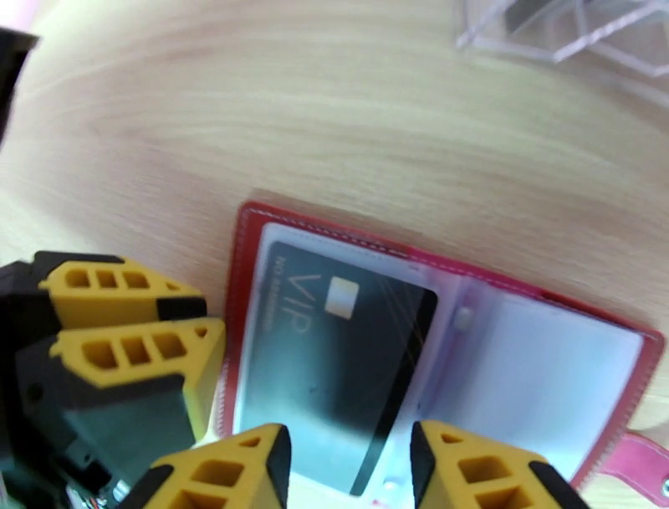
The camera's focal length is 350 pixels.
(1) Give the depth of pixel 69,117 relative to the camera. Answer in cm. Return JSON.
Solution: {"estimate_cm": 15.4}
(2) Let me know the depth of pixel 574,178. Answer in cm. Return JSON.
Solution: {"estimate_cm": 8.7}
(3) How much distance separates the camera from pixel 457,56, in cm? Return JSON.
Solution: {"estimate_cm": 9.2}
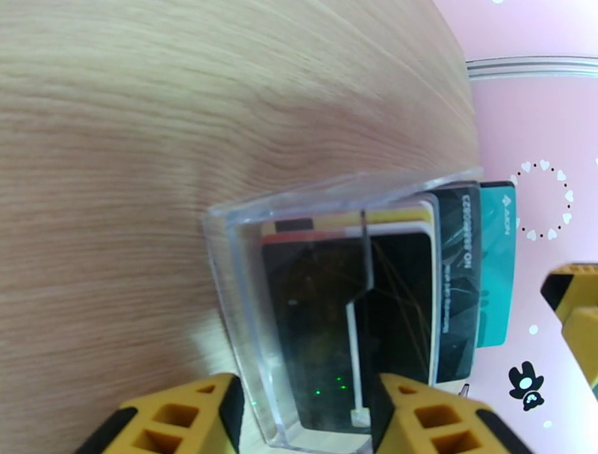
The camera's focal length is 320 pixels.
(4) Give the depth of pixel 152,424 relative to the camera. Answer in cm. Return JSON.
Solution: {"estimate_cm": 5.6}
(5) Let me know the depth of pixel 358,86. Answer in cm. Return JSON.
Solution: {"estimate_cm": 16.1}
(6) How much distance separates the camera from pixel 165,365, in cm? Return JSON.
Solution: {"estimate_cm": 8.3}
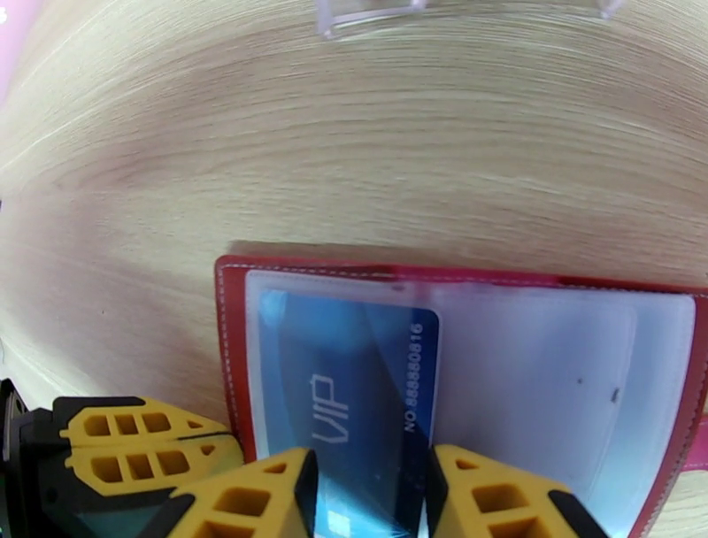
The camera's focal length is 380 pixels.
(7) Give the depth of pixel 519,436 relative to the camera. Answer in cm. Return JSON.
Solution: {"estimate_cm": 8.2}
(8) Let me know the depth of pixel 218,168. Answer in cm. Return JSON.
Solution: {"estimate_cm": 11.7}
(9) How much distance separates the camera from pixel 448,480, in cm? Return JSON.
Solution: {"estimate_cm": 7.0}
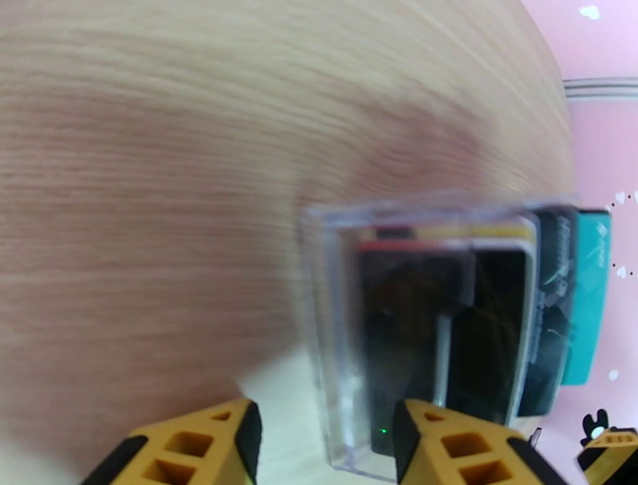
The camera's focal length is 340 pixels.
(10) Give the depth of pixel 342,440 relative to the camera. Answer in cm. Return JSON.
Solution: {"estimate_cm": 12.0}
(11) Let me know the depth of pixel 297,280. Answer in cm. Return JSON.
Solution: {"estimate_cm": 10.1}
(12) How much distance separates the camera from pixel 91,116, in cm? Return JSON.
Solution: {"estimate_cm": 6.0}
